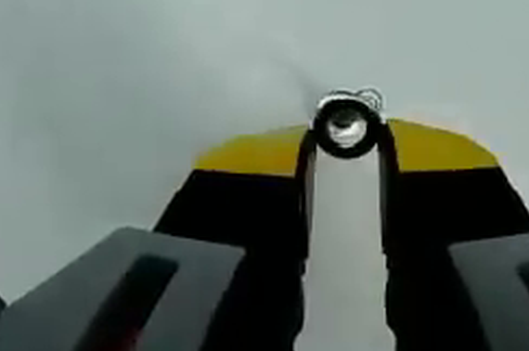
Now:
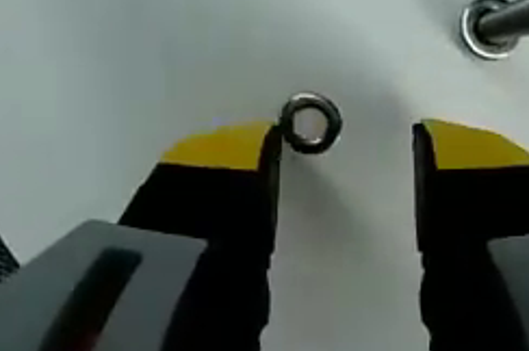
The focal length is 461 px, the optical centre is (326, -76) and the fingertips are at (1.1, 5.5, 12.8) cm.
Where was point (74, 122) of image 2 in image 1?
[45, 174]
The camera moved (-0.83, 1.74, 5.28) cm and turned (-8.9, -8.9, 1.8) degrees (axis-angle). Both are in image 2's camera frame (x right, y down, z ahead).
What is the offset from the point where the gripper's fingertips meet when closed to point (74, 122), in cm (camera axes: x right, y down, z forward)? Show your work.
Match in image 1: (45, 174)
Lens distortion: too large to triangulate
Estimated depth: about 13.5 cm
Right of the camera: about -9.0 cm
Down from the camera: about 7.1 cm
From the fingertips = (right, down, depth) - fingertips = (-9.0, 7.1, 13.5) - (1.1, 5.5, 12.8) = (-10.1, 1.6, 0.7) cm
Would the fingertips close on that exact spot? no
